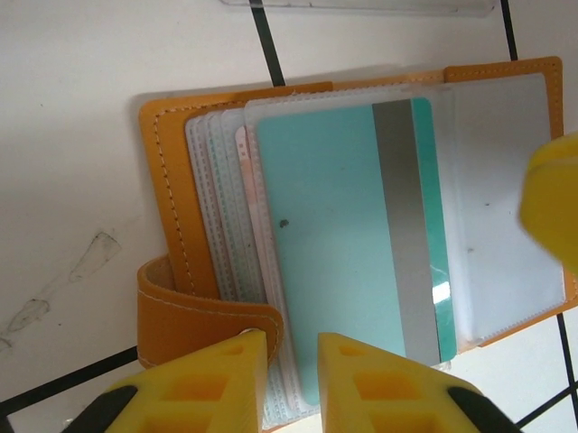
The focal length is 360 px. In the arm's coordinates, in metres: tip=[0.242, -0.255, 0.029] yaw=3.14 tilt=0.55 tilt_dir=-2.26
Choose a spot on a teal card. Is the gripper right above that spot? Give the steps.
Teal card: at (334, 234)
Where the gripper would land: (282, 338)
Error right in the image ≈ 0.015 m
Error up in the image ≈ 0.029 m
Image right, in the arm's axes = (cos(yaw), sin(yaw)) = (cos(3.14), sin(3.14)) = (-1.000, 0.002)
Image up, in the arm's axes = (-sin(yaw), cos(yaw)) = (-0.002, -1.000)
Move = error right × image right + error up × image up = 0.015 × (-1.000, 0.002) + 0.029 × (-0.002, -1.000) = (-0.015, -0.029) m
Target = tip + move = (0.242, -0.255) + (-0.015, -0.029) = (0.227, -0.284) m
Length of the move = √((-0.015)² + (-0.029)²) = 0.033 m
Lined up (within 0.02 m)? 0.033 ≥ 0.02, so no
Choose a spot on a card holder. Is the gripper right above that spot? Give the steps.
Card holder: at (172, 199)
Where the gripper would land: (282, 338)
Error right in the image ≈ -0.029 m
Error up in the image ≈ 0.040 m
Image right, in the arm's axes = (cos(yaw), sin(yaw)) = (cos(3.14), sin(3.14)) = (-1.000, 0.002)
Image up, in the arm's axes = (-sin(yaw), cos(yaw)) = (-0.002, -1.000)
Move = error right × image right + error up × image up = -0.029 × (-1.000, 0.002) + 0.040 × (-0.002, -1.000) = (0.029, -0.040) m
Target = tip + move = (0.242, -0.255) + (0.029, -0.040) = (0.271, -0.295) m
Length of the move = √(0.029² + (-0.040)²) = 0.049 m
Lined up (within 0.02 m)? 0.049 ≥ 0.02, so no
